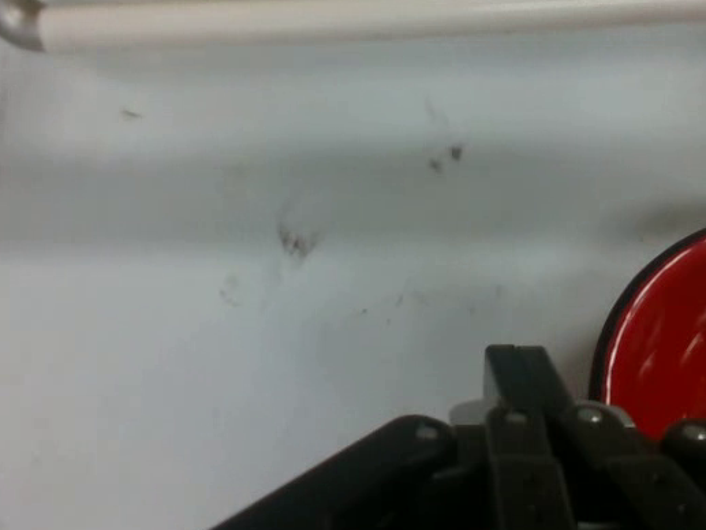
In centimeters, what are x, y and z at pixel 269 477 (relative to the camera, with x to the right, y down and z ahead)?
(-3.3, 8.4, 33.3)

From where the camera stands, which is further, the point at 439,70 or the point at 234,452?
the point at 439,70

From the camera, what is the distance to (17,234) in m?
0.39

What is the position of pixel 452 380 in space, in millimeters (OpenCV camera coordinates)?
(41, 47, 339)

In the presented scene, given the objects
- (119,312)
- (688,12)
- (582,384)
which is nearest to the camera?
(688,12)

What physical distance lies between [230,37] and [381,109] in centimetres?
12.4

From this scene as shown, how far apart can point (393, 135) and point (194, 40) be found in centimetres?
12.7

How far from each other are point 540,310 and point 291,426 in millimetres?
114

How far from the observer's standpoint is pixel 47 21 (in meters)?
0.29

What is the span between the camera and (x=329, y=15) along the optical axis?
28.3cm

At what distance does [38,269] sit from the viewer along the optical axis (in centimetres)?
38.3

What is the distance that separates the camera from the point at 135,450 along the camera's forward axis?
344 millimetres

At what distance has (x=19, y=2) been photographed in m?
0.29

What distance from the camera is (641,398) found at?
0.30m

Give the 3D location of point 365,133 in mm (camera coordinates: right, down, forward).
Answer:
(6, -64, 395)

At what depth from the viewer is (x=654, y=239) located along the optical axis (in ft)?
1.16

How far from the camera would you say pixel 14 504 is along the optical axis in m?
0.34

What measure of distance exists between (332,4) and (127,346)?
0.566 feet

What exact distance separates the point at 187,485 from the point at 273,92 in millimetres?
192

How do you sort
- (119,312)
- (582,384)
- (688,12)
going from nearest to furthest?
1. (688,12)
2. (582,384)
3. (119,312)

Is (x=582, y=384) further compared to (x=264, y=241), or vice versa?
(x=264, y=241)

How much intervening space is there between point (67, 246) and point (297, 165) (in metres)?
0.11

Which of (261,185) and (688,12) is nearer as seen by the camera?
(688,12)
